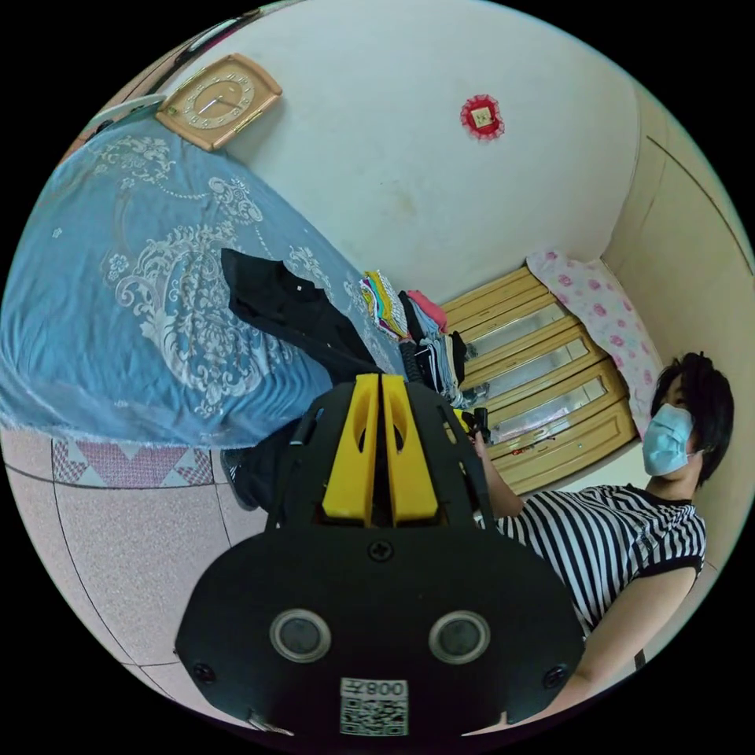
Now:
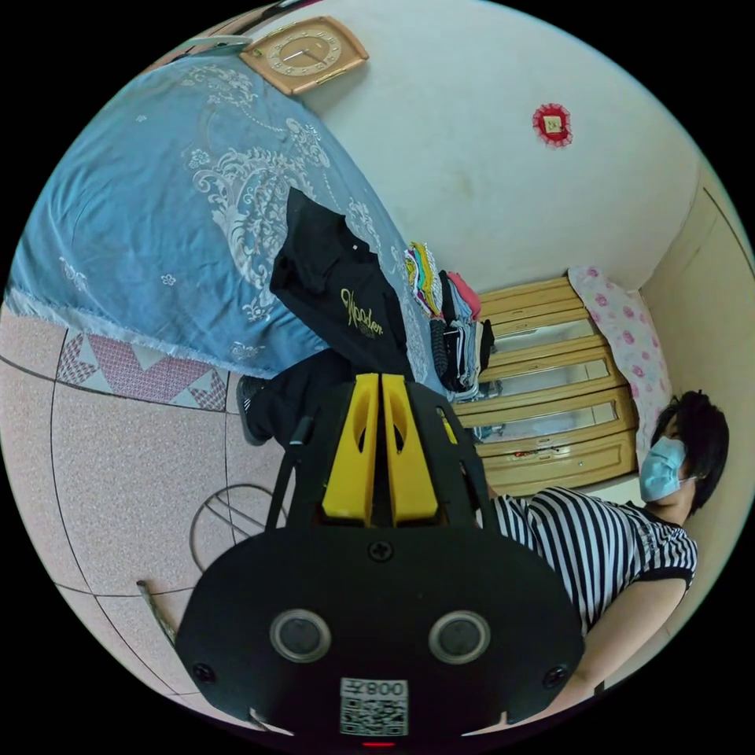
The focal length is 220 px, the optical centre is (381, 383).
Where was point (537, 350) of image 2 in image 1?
[512, 346]
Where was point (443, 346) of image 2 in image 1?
[416, 367]
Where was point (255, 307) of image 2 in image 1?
[206, 406]
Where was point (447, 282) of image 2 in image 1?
[408, 302]
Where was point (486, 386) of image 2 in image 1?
[470, 393]
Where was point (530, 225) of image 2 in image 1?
[479, 225]
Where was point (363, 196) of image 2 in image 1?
[304, 238]
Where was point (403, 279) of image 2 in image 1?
[362, 312]
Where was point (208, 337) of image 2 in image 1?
[176, 433]
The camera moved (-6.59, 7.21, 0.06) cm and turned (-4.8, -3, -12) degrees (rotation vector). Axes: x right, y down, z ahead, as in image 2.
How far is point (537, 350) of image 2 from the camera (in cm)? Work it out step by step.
Same point in image 1: (512, 346)
Lens distortion: too large to triangulate
Depth by eye ~ 147.4 cm
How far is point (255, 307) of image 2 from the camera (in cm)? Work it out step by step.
Same point in image 1: (206, 406)
Lens distortion: too large to triangulate
Depth by eye ~ 29.4 cm
